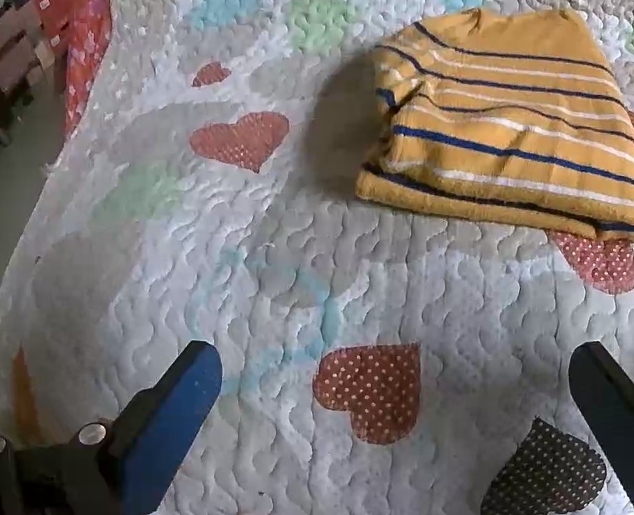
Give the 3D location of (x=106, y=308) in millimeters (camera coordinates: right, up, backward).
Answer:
(-159, -40, -280)

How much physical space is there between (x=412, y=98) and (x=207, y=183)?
179 millimetres

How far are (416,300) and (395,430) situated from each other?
0.075 metres

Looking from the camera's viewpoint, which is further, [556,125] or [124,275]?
[124,275]

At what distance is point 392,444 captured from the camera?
198 mm

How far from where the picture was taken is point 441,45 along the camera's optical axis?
0.985ft

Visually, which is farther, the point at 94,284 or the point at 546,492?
the point at 94,284

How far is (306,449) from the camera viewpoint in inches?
8.14

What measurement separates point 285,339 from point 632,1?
55.2cm

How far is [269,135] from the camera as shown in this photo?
0.358m

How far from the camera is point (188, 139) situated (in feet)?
1.254

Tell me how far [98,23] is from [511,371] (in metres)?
0.688

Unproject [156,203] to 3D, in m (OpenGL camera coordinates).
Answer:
(-0.136, 0.042, -0.325)

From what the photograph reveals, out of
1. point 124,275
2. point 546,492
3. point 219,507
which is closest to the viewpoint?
point 546,492

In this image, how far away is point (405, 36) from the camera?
327mm

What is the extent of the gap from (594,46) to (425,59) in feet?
0.544

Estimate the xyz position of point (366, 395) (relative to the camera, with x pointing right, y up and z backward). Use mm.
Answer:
(24, -75, -213)

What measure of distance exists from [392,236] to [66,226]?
296mm

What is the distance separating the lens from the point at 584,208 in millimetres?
201

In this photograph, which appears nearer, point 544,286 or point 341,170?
point 544,286

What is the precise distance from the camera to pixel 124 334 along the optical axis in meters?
0.268

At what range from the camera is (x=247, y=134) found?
0.367 meters

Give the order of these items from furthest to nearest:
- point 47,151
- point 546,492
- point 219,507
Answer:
1. point 47,151
2. point 219,507
3. point 546,492
